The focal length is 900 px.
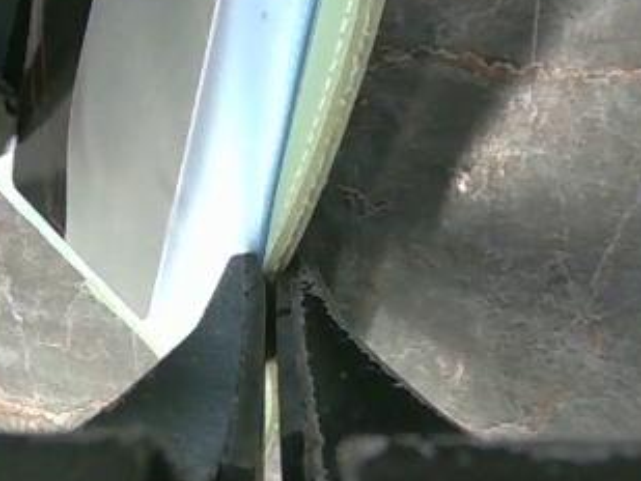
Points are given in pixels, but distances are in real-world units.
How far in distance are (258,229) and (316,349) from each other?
0.153 feet

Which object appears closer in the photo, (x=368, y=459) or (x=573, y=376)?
(x=368, y=459)

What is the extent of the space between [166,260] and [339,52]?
2.30 inches

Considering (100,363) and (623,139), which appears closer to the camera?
(623,139)

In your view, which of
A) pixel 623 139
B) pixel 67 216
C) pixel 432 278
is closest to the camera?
pixel 623 139

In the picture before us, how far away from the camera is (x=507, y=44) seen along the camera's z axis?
13.4 centimetres

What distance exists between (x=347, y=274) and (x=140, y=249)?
0.134ft

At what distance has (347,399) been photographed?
0.088 m

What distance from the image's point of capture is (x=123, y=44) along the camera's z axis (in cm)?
16.0

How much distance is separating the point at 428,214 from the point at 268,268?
2.9 cm

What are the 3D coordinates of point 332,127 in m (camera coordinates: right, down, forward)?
(0.002, -0.017, 0.133)

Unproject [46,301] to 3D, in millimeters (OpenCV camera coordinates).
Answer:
(-65, 14, 210)

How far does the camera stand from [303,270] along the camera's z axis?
13.3 cm

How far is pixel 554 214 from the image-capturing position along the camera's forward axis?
136 millimetres

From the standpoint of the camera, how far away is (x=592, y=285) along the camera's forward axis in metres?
0.136

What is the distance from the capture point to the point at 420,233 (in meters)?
0.150

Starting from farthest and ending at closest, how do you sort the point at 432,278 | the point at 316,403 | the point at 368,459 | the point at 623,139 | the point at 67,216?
the point at 67,216 → the point at 432,278 → the point at 623,139 → the point at 316,403 → the point at 368,459

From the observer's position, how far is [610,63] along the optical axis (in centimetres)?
12.6

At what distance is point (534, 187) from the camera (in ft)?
0.450

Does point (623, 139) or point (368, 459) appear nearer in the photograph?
point (368, 459)

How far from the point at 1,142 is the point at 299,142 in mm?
87

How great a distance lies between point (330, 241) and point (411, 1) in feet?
0.147

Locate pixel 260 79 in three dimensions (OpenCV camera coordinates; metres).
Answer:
(-0.009, -0.025, 0.139)
